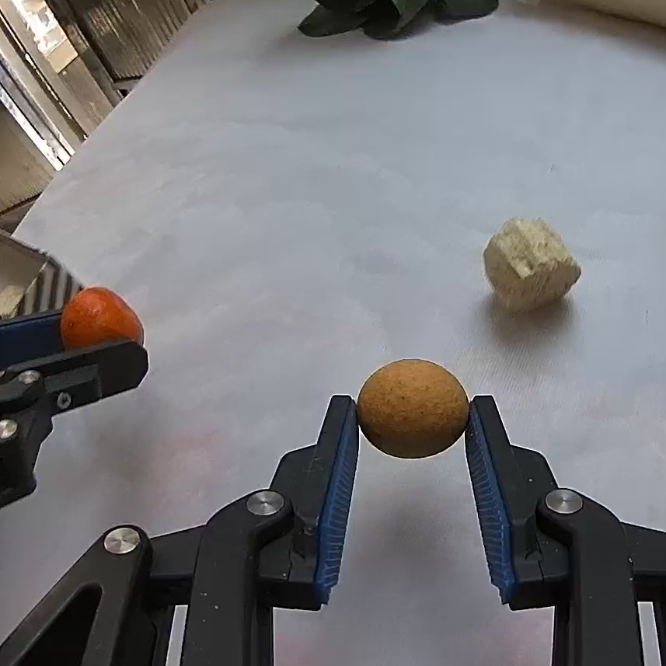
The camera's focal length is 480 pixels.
When the pale cut chunk at column 529, row 265 and the small round tan fruit at column 413, row 416 are compared by camera distance, the farther is the pale cut chunk.
The real width of the pale cut chunk at column 529, row 265 is roughly thirty millimetres.
The small round tan fruit at column 413, row 416 measures twenty-seven millimetres across.
Measured point to point, the small round tan fruit at column 413, row 416 and the pale cut chunk at column 529, row 265 are sixty-nine millimetres apart.
